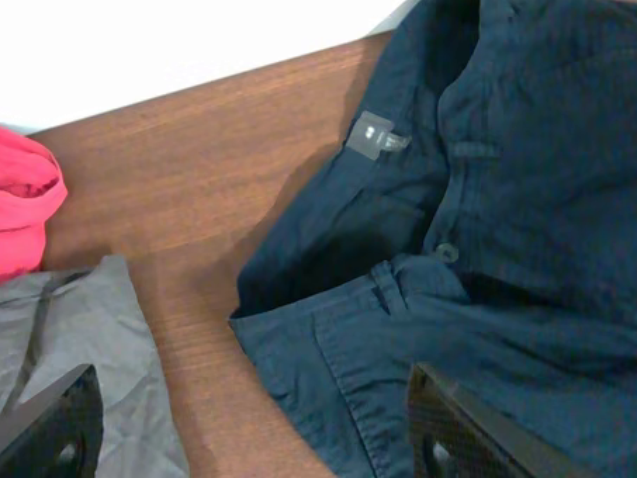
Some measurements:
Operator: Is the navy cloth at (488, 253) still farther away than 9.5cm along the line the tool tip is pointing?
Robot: yes
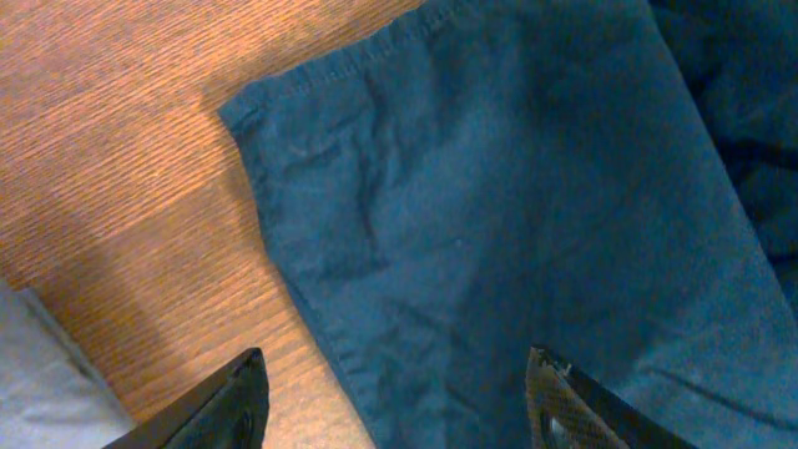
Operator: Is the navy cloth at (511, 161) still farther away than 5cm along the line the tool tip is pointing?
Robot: yes
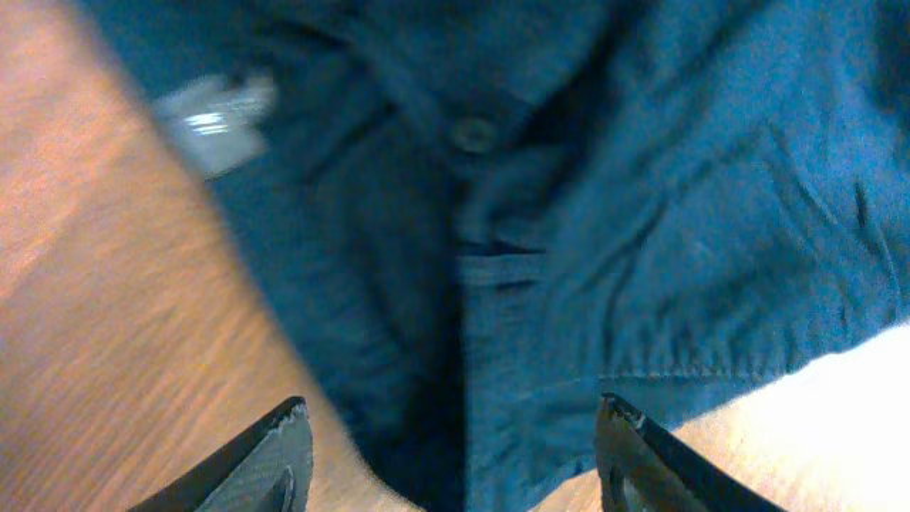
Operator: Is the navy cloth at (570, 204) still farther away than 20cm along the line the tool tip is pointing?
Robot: no
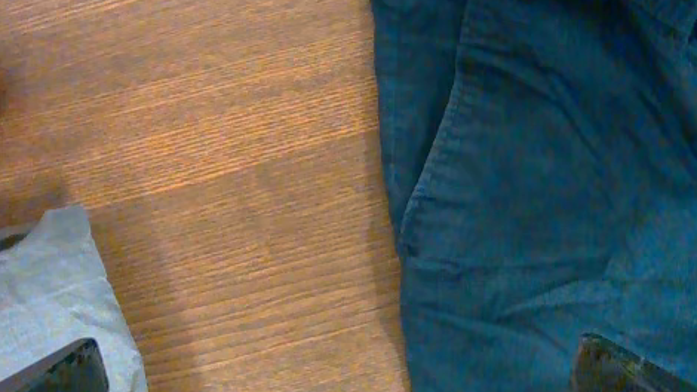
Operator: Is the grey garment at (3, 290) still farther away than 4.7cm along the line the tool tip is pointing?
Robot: yes
